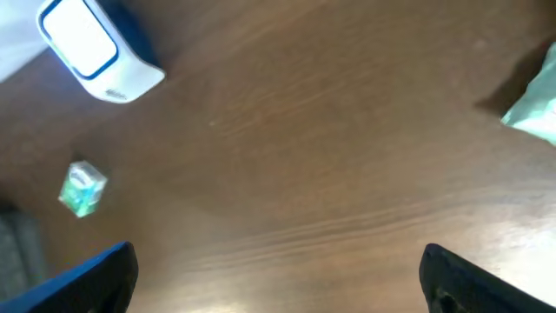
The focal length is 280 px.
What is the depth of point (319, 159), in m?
0.34
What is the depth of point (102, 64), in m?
0.34
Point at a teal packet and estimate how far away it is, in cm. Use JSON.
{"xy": [85, 181], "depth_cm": 42.9}
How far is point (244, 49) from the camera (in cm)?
35.6
